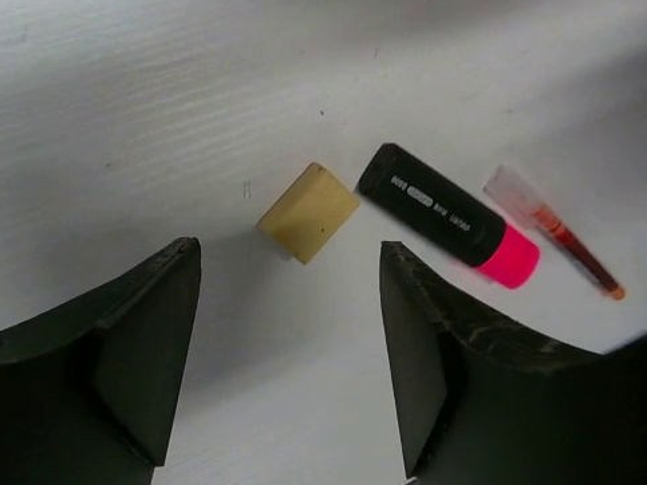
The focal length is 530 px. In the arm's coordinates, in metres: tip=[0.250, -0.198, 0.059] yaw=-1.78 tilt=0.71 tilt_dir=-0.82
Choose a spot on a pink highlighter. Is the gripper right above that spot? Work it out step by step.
Pink highlighter: at (398, 181)
Where the gripper would land: (232, 201)
Gap right in the picture ≈ 0.064 m
Gap up in the picture ≈ 0.002 m
Picture right, in the arm's axes = (cos(yaw), sin(yaw)) = (cos(-1.78), sin(-1.78)) = (-0.208, -0.978)
Picture up, in the arm's axes = (-sin(yaw), cos(yaw)) = (0.978, -0.208)
Move = gap right × picture right + gap up × picture up = 0.064 × (-0.208, -0.978) + 0.002 × (0.978, -0.208) = (-0.011, -0.063) m
New position = tip + move = (0.250, -0.198) + (-0.011, -0.063) = (0.239, -0.261) m
Distance to move = √((-0.011)² + (-0.063)²) = 0.064 m
Lined up (within 0.02 m)? 0.064 ≥ 0.02, so no
